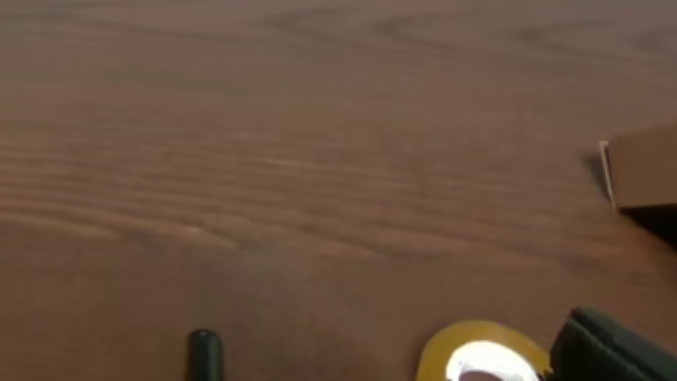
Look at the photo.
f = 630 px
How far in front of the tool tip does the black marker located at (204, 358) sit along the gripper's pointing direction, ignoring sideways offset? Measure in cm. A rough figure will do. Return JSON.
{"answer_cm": 11}
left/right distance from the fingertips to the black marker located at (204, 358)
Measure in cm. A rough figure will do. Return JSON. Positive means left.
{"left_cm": 2}
